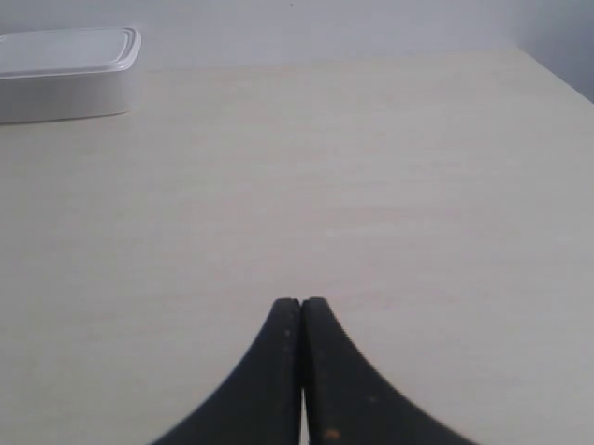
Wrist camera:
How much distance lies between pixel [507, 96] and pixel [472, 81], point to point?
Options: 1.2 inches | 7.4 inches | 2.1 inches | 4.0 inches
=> 2.1 inches
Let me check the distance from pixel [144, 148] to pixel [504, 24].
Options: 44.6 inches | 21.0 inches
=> 21.0 inches
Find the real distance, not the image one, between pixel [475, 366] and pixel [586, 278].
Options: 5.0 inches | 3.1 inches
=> 5.0 inches
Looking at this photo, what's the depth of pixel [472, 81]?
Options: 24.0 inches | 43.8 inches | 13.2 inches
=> 24.0 inches
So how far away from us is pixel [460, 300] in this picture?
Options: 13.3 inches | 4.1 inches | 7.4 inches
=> 13.3 inches
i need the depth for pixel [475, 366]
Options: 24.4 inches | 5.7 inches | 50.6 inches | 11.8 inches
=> 11.8 inches
